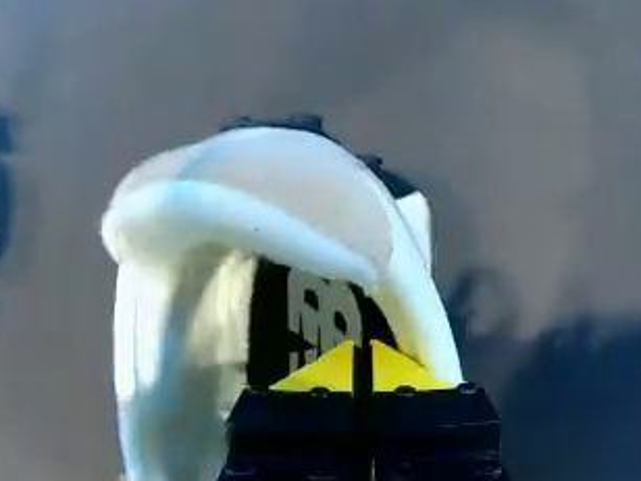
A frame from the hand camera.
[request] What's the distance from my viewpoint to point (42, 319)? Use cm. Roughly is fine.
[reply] Roughly 20 cm.
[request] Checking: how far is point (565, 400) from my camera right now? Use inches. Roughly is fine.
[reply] Roughly 7 in.
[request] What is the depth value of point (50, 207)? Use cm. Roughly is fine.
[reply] Roughly 21 cm.
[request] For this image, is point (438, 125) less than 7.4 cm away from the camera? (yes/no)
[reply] No.
